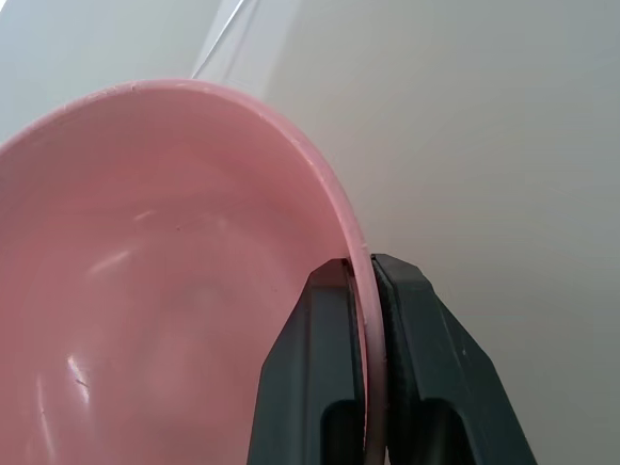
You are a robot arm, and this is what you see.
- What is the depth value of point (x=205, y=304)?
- 0.135 meters
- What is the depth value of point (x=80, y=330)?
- 0.147 meters
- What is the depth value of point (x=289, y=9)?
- 0.226 meters
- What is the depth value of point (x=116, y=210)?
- 0.138 meters
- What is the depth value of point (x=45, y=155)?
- 0.119 meters
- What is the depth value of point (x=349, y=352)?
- 0.062 meters
